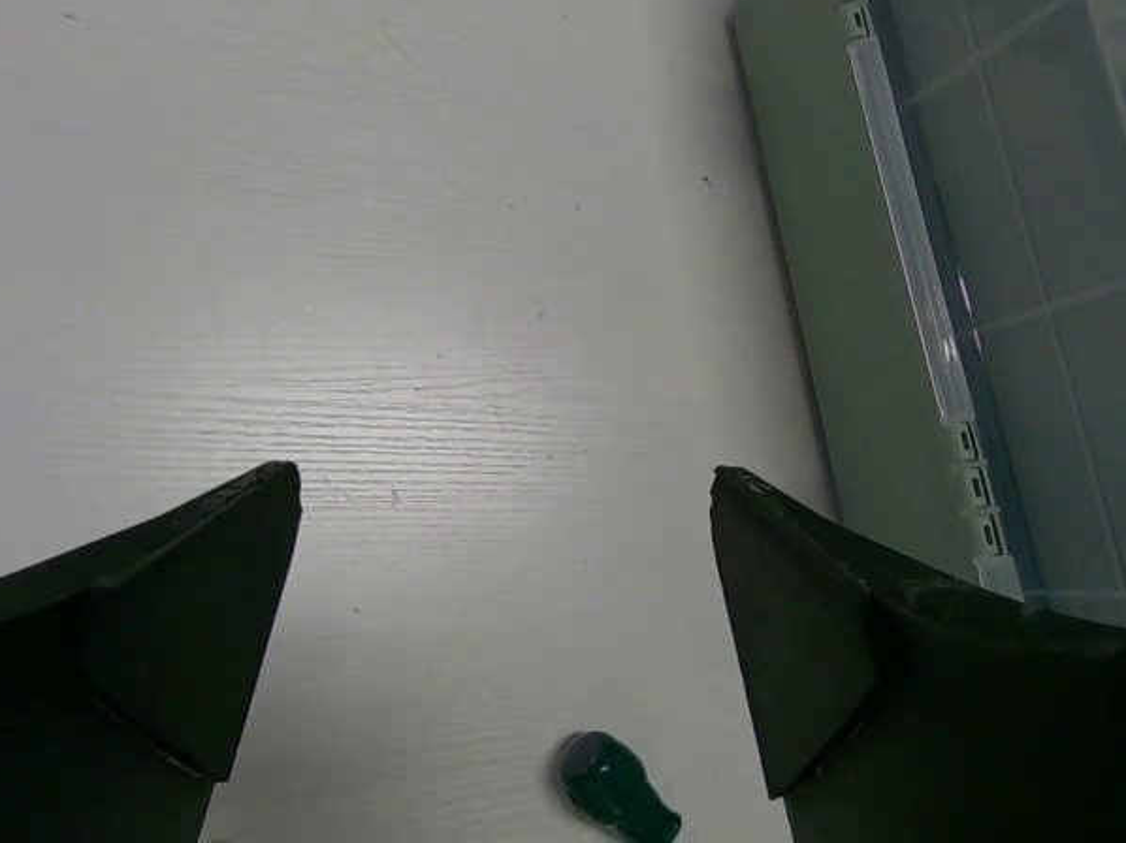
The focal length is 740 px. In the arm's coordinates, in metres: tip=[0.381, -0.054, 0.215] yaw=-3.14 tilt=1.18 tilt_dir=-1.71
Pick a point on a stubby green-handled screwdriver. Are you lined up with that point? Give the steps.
Stubby green-handled screwdriver: pixel (618, 793)
Going straight down, the gripper lands at: (367, 549)
Offset right in the picture: about 0.112 m
Offset up in the picture: about -0.102 m
Picture right, in the arm's axes = (cos(yaw), sin(yaw)) = (cos(-3.14), sin(-3.14)) = (-1.000, -0.002)
Picture up, in the arm's axes = (-sin(yaw), cos(yaw)) = (0.002, -1.000)
Move = offset right * picture right + offset up * picture up = 0.112 * (-1.000, -0.002) + (-0.102) * (0.002, -1.000) = (-0.112, 0.102) m
Goal = tip + move = (0.381, -0.054) + (-0.112, 0.102) = (0.269, 0.048) m
Length of the move = sqrt((-0.112)^2 + 0.102^2) = 0.151 m
Lined up (within 0.02 m)? 0.151 >= 0.02, so no
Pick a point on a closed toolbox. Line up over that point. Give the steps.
Closed toolbox: pixel (825, 222)
Going straight down, the gripper lands at: (367, 549)
Offset right in the picture: about 0.215 m
Offset up in the picture: about 0.170 m
Picture right, in the arm's axes = (cos(yaw), sin(yaw)) = (cos(-3.14), sin(-3.14)) = (-1.000, -0.002)
Picture up, in the arm's axes = (-sin(yaw), cos(yaw)) = (0.002, -1.000)
Move = offset right * picture right + offset up * picture up = 0.215 * (-1.000, -0.002) + 0.170 * (0.002, -1.000) = (-0.215, -0.170) m
Goal = tip + move = (0.381, -0.054) + (-0.215, -0.170) = (0.166, -0.224) m
Length of the move = sqrt((-0.215)^2 + (-0.170)^2) = 0.274 m
Lined up to begin with (within 0.02 m)? 0.274 >= 0.02, so no
